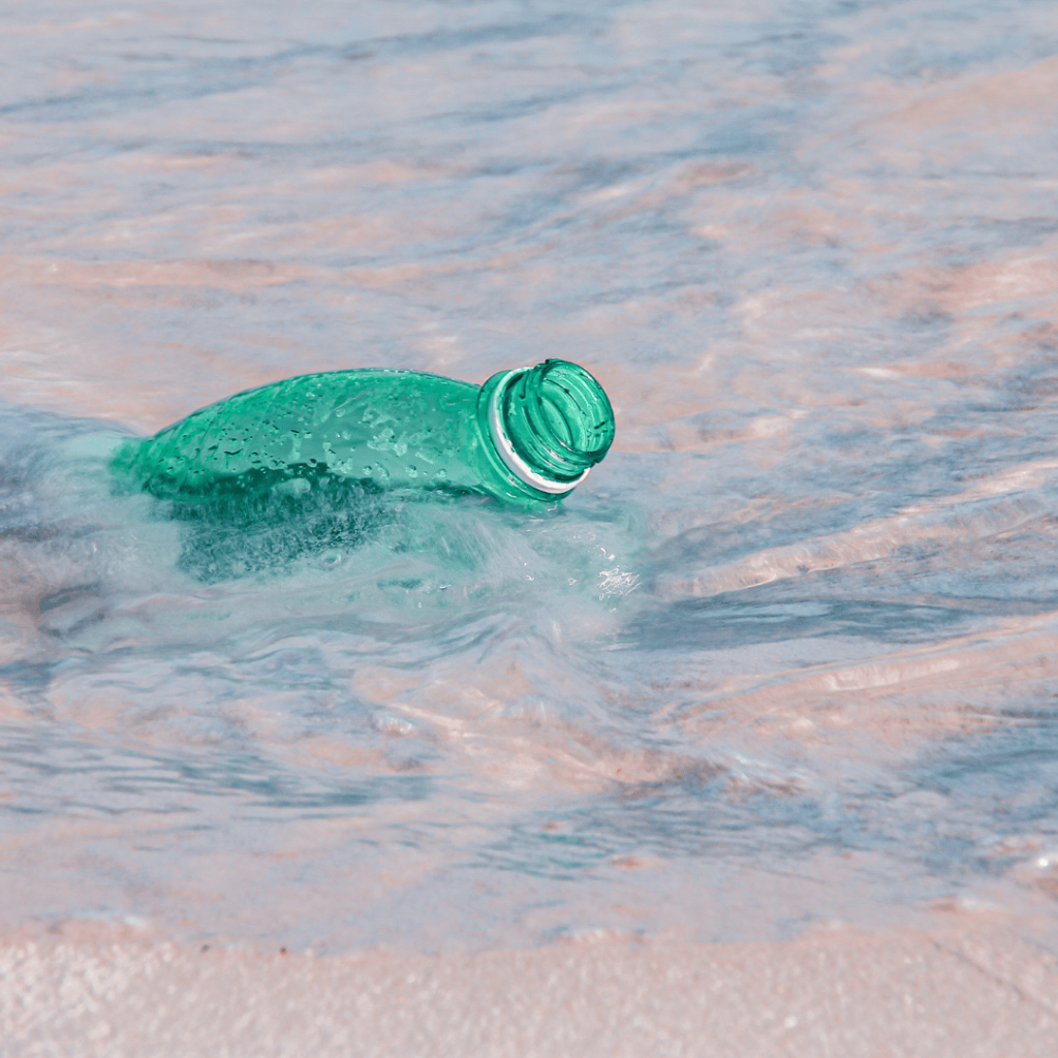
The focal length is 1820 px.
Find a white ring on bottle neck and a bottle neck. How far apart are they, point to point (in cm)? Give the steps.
White ring on bottle neck: at (509, 447), depth ≈ 43.5 cm
Bottle neck: at (548, 425), depth ≈ 43.1 cm
Difference across the image ≈ 1.1 cm
Depth difference = 43.5 − 43.1 = 0.4 cm
Total distance = √(difference across the image² + depth difference²) = √(1.1² + 0.4²) = 1.2 cm
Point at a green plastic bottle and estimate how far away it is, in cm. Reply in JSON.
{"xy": [384, 436], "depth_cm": 44.8}
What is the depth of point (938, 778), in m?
0.358
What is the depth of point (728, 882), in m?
0.326
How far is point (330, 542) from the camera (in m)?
0.448
